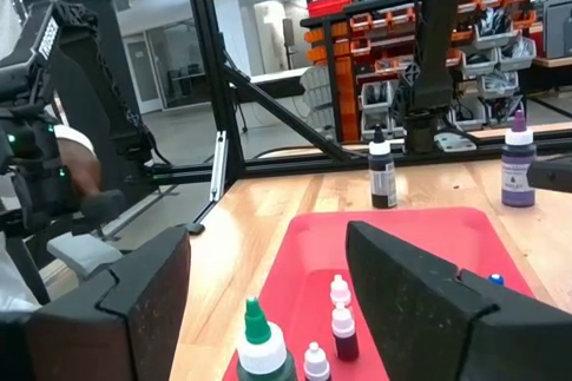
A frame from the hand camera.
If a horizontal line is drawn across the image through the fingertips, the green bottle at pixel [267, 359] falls below it.
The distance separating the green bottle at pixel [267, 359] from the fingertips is 15.1 centimetres.
